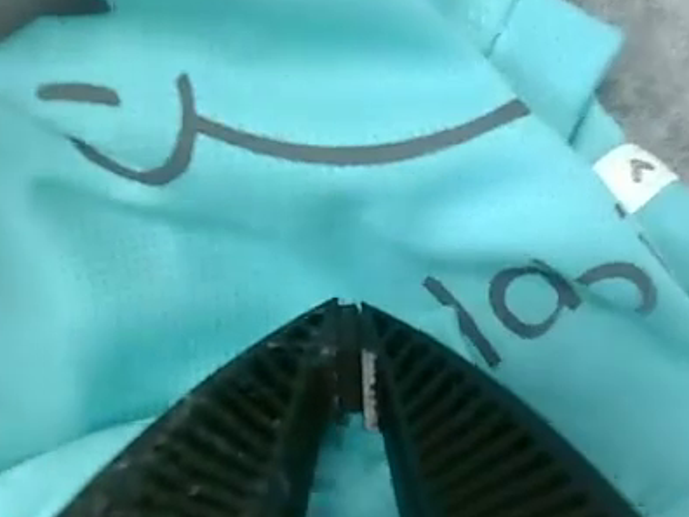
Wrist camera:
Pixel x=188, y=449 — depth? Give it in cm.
9.7cm.

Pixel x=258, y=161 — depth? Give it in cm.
13.0cm.

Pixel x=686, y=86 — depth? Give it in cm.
14.3cm.

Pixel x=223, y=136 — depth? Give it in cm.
12.9cm.

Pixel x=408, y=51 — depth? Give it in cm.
12.5cm.

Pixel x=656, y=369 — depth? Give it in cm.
13.8cm.

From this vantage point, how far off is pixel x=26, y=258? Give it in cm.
14.2cm.

